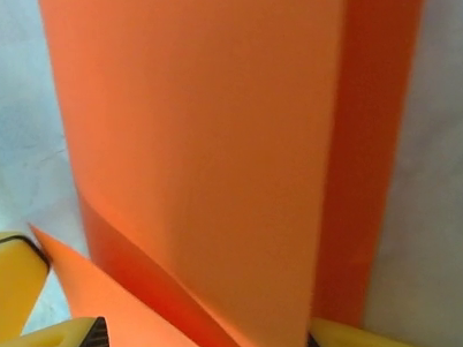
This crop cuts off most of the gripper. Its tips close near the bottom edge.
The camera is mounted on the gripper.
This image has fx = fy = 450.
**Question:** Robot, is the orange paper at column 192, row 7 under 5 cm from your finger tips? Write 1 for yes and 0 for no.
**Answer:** 0

